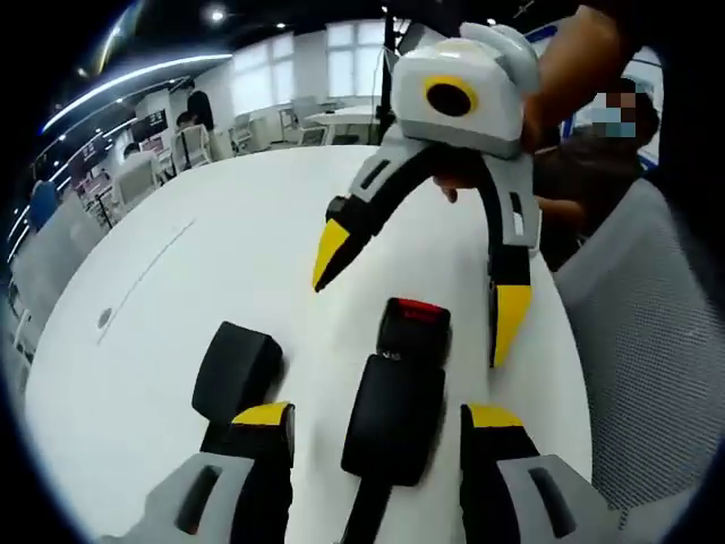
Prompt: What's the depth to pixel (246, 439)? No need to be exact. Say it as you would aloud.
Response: Sixty-nine millimetres.

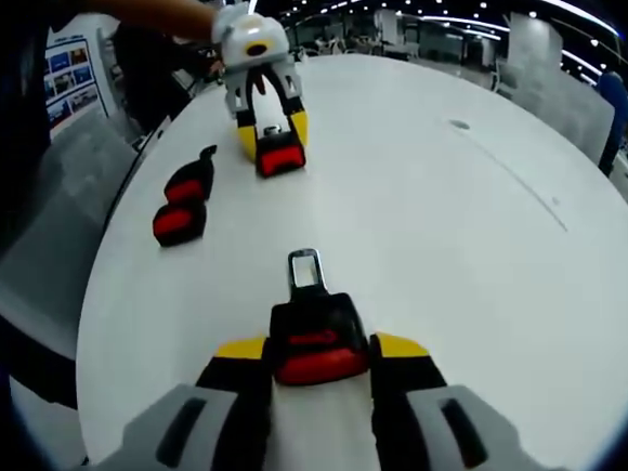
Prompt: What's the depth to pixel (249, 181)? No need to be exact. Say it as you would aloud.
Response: Two hundred forty-one millimetres.

